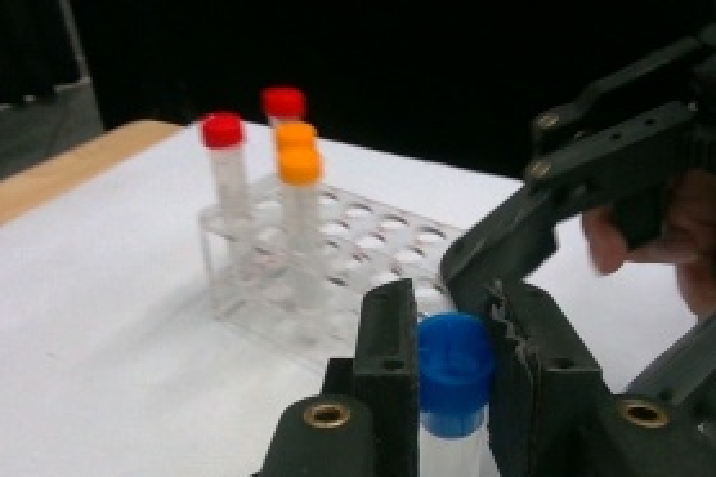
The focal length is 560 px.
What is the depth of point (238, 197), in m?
0.30
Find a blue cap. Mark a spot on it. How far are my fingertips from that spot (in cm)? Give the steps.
Where the fingertips would meet: at (446, 347), depth ≈ 11.4 cm
Blue cap: at (454, 341), depth ≈ 9.8 cm
Forward = object depth - fingertip depth = 9.8 - 11.4 = -1.6 cm
Right of the fingertips ≈ 0.0 cm
Down from the fingertips ≈ -0.2 cm
Distance = sqrt(forward^2 + right^2 + down^2) = sqrt((-1.6)^2 + 0.0^2 + (-0.2)^2) = 1.6 cm
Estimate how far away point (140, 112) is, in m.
1.43
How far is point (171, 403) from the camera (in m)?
0.30
